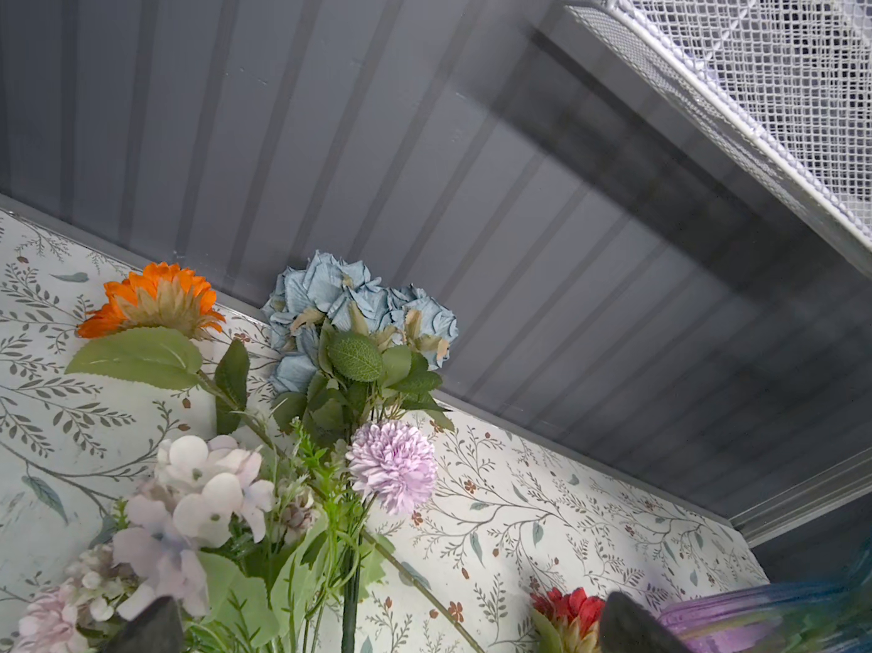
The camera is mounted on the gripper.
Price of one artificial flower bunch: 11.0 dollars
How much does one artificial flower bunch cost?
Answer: One artificial flower bunch costs 11.0 dollars.
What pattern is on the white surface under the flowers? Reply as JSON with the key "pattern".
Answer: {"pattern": "leafy branches with small berries and flowers"}
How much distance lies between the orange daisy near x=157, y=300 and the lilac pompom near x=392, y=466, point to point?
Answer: about 8.8in
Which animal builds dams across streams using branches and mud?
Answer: The beaver builds dams from branches and mud.
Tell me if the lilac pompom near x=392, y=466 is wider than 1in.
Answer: yes
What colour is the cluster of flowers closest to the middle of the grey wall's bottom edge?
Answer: That cluster of flowers is light blue.
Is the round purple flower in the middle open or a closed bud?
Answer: The round purple flower is open.
